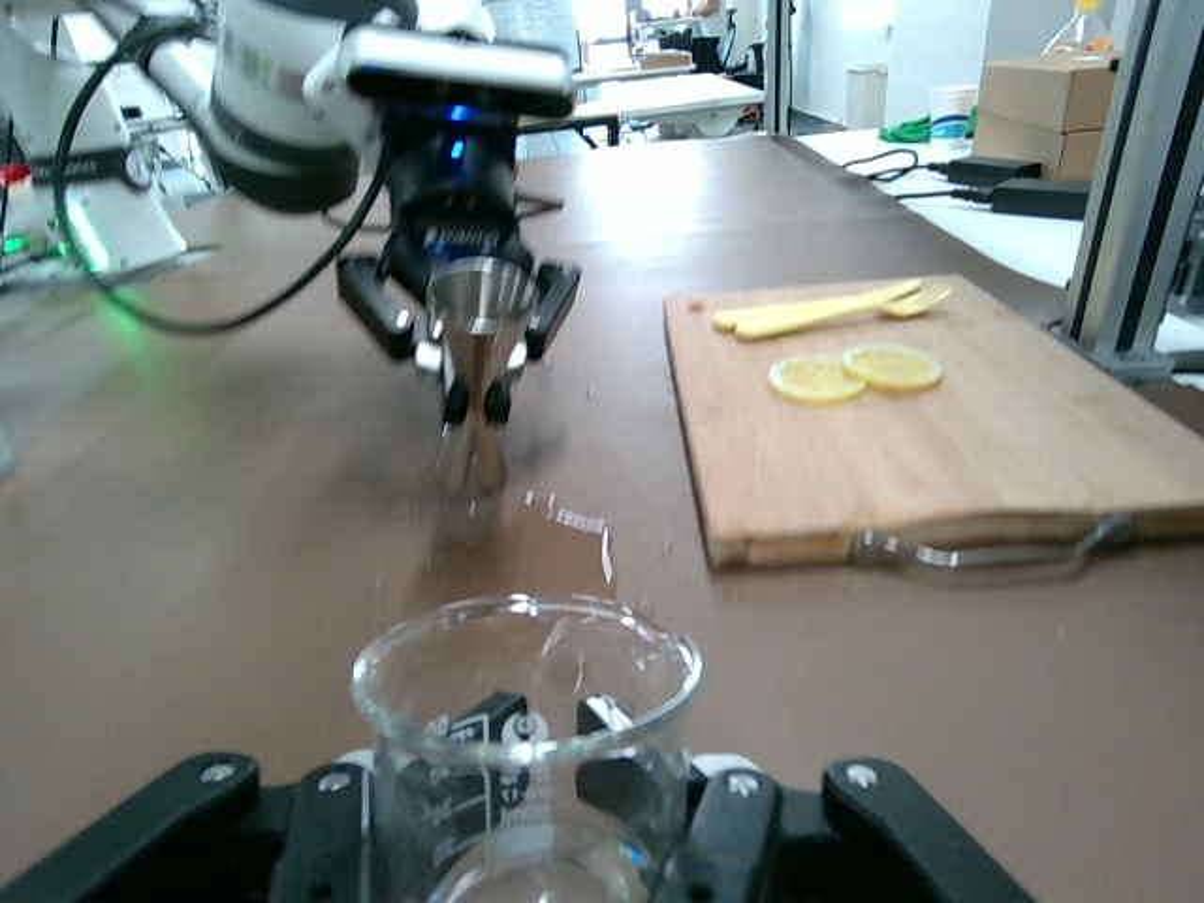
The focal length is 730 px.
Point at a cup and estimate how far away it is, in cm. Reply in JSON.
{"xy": [533, 762], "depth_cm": 10.4}
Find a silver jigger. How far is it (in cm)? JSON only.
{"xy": [482, 300], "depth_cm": 33.2}
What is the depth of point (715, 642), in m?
0.28
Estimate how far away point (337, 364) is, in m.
0.59
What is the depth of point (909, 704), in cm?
25.0
